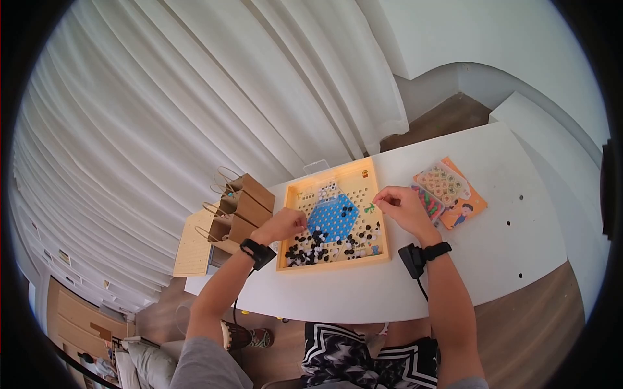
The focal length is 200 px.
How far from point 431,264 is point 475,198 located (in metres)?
0.22

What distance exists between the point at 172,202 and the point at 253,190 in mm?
782

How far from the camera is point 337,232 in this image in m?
0.52

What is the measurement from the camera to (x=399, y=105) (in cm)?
96.2

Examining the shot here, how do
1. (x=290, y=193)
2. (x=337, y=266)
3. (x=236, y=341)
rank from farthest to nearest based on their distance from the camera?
(x=236, y=341) > (x=290, y=193) > (x=337, y=266)

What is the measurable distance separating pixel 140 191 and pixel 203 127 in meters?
0.63

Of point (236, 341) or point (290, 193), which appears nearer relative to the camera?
point (290, 193)

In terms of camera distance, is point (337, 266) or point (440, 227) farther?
point (337, 266)

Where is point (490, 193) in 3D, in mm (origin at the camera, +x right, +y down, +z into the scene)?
(435, 7, 338)

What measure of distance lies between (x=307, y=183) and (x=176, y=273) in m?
0.64

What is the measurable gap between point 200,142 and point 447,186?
105.4 cm

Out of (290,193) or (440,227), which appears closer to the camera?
(440,227)

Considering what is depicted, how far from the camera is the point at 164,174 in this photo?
915 millimetres

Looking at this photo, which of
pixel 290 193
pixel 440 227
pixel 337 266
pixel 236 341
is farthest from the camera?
pixel 236 341

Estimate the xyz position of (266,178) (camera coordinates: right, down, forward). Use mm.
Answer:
(-257, -72, 1108)

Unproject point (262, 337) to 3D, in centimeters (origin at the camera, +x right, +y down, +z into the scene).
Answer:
(-30.5, 89.5, 94.6)

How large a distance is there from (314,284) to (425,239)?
0.987 ft

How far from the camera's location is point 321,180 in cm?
64.0

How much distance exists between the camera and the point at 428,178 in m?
0.44

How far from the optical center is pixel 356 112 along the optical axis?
99.6 centimetres

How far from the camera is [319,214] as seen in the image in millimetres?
586

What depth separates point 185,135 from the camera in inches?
32.85

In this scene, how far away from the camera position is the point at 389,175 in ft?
1.89
